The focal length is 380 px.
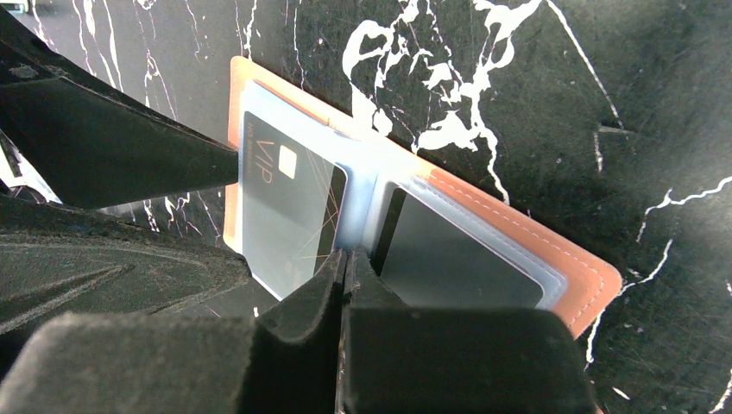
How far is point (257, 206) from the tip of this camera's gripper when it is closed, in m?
0.05

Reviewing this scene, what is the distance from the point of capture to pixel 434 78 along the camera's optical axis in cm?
10.7

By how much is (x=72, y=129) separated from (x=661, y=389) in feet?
0.68

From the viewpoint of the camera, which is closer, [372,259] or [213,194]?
[372,259]

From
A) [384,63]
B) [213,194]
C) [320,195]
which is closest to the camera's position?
[384,63]

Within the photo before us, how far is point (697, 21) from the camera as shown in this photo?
0.07 metres

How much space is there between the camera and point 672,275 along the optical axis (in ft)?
0.29

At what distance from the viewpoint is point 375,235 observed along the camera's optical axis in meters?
0.13

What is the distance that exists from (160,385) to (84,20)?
0.973 ft

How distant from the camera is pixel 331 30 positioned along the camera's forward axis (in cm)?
12.3

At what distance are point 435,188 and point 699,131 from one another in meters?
0.06

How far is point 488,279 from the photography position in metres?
0.11

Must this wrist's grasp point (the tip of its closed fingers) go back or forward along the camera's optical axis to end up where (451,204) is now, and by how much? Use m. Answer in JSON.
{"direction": "back", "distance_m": 0.039}

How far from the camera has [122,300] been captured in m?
0.11

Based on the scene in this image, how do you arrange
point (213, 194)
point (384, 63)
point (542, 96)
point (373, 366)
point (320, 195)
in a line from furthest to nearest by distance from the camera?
point (213, 194) → point (320, 195) → point (384, 63) → point (542, 96) → point (373, 366)

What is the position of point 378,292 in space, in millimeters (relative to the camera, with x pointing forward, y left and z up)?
(95, -3, -21)

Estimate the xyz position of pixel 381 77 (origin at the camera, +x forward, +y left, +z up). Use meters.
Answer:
(0.118, -0.005, 0.042)

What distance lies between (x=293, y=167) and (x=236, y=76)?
55mm

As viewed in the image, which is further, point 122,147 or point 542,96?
point 122,147

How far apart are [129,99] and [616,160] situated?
0.541 ft

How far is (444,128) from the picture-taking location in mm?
111

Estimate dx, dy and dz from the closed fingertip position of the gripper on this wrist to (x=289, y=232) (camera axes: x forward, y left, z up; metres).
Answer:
(0.006, 0.024, 0.009)

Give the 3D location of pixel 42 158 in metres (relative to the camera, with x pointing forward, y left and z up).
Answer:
(0.141, 0.124, 0.020)

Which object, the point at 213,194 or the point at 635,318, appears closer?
the point at 635,318

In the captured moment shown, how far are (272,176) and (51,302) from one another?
3.10 inches

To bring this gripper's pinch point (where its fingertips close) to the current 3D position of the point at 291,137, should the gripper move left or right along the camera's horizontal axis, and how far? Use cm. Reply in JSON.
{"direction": "left", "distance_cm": 2.0}

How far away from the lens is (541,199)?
101mm
